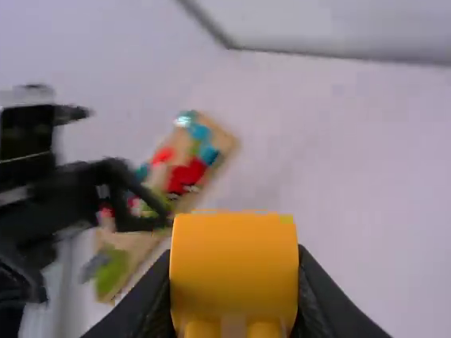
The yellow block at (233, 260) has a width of 3.3 cm.
